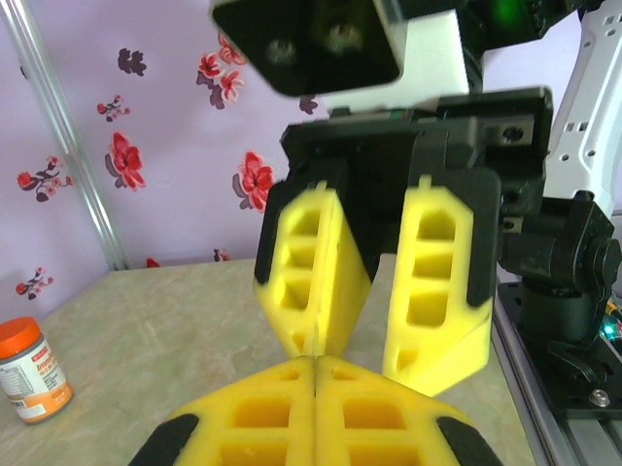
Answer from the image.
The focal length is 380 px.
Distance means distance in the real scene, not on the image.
the point at 61,149 to the point at 201,231 dist: 319 millimetres
camera proximity the point at 201,231 vs the point at 526,452: the point at 526,452
the point at 61,149 z distance from camera: 759 millimetres
camera range to the point at 167,335: 537 millimetres
